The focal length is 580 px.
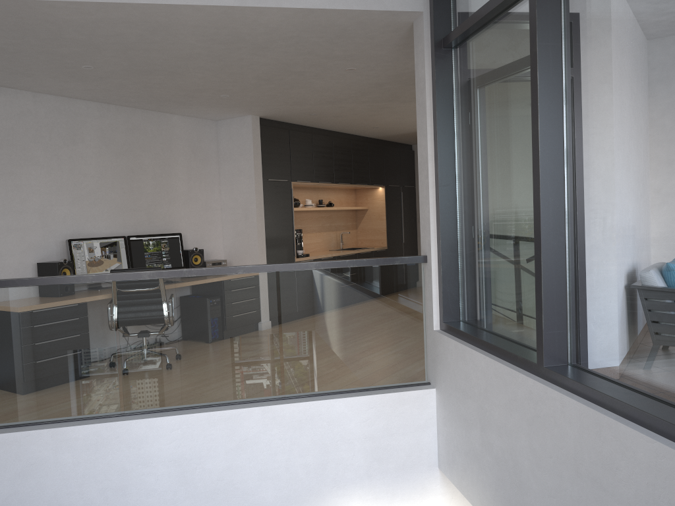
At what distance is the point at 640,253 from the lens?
7.23 feet

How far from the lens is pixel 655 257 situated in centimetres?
213

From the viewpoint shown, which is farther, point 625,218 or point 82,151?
point 82,151

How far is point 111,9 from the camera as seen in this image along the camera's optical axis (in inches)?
140

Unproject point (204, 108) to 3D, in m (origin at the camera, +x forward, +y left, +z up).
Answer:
(6.70, 1.53, 1.66)

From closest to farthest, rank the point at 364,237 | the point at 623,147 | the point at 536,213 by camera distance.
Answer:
1. the point at 623,147
2. the point at 536,213
3. the point at 364,237

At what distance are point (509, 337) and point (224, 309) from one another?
176 centimetres

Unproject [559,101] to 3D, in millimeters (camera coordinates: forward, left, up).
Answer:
(2629, -998, 680)

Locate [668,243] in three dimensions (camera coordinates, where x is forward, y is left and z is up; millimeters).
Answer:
(2065, -1168, 34)

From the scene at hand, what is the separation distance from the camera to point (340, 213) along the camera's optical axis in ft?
32.8

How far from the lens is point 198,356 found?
3734mm

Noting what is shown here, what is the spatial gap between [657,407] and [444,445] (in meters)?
1.96

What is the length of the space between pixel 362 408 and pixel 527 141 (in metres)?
2.00

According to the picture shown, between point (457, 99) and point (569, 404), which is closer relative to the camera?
point (569, 404)

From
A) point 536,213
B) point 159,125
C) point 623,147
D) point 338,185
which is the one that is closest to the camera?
point 623,147

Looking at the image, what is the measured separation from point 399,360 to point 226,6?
8.33 feet

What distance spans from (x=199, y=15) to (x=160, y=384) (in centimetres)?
235

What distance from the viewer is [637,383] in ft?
7.40

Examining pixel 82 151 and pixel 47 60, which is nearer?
pixel 47 60

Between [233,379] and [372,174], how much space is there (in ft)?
21.1

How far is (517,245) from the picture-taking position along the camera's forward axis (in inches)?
122

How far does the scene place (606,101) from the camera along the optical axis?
7.69 ft

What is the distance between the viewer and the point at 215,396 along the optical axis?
12.4 feet
